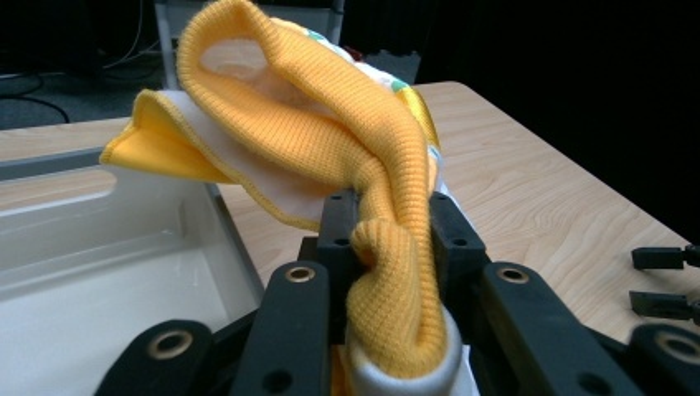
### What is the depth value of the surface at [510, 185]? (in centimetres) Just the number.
45.1

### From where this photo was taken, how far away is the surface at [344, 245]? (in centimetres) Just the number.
8.1

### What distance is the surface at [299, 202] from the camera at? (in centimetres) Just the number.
14.7

